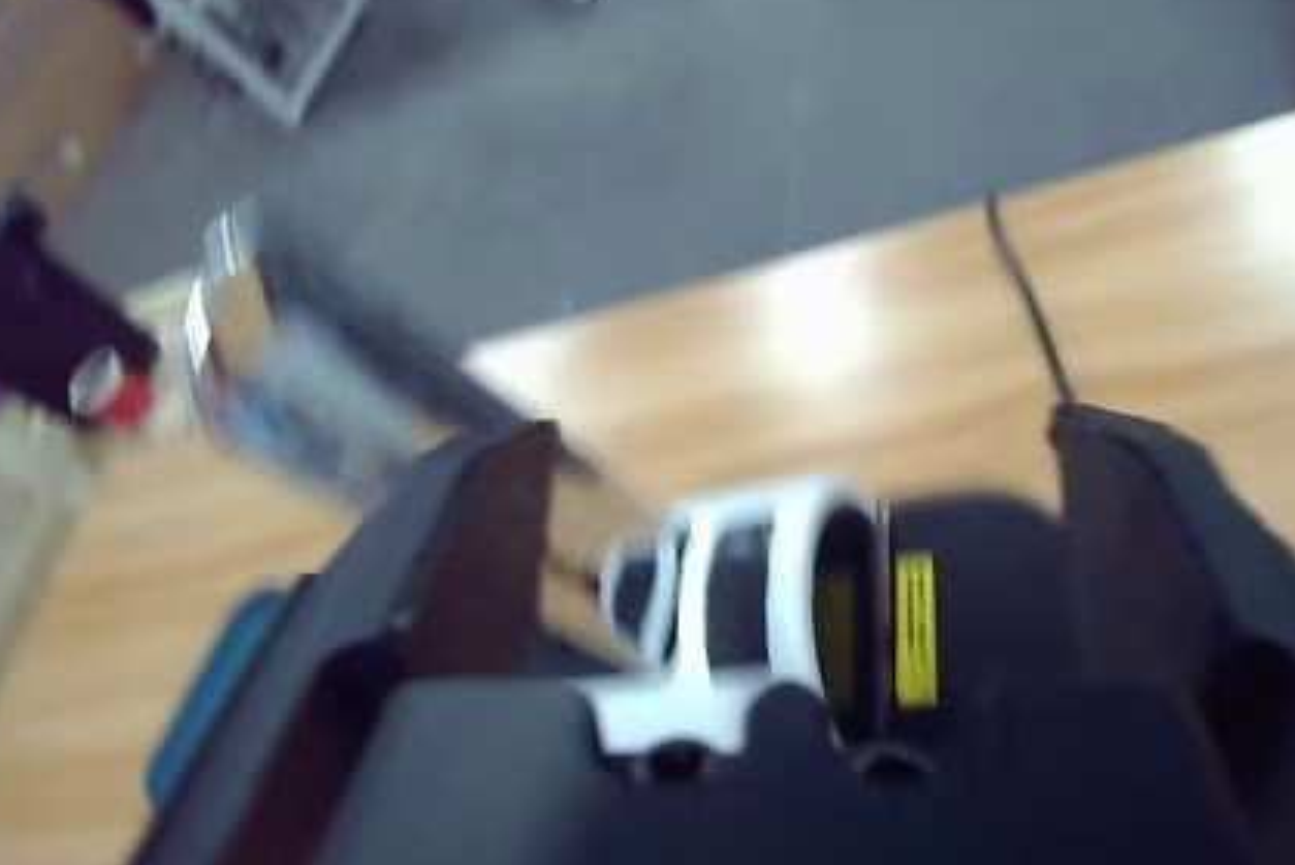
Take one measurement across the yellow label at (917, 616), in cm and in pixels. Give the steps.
Real span ≈ 5.1 cm
Edge pixels: (917, 553), (917, 708)
Span in the image = 708 - 553 = 155 px
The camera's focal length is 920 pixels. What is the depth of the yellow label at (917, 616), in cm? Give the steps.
Distance from the camera = focal length × real span / span in the image = 920 × 5.1 / 155 = 30.3 cm
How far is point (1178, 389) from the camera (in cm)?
48.5
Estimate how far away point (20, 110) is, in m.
3.749
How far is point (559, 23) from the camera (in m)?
2.954
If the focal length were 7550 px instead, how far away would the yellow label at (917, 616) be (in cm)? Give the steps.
Distance from the camera = focal length × real span / span in the image = 7550 × 5.1 / 155 = 248.4 cm
